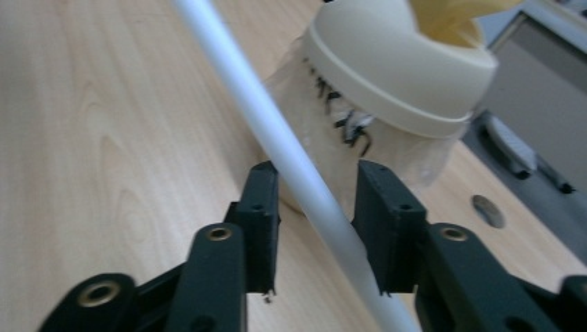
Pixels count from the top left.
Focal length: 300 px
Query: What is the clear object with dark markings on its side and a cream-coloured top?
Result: A plastic container with a lid
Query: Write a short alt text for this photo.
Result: A black two-fingered gripper is positioned around a pale item above a wood-grain table, with other things behind it.
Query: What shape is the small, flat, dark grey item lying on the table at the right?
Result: It looks round, like a disc or coin.
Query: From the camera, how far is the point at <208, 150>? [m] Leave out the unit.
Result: 0.281
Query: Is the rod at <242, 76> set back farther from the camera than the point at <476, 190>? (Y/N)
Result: N
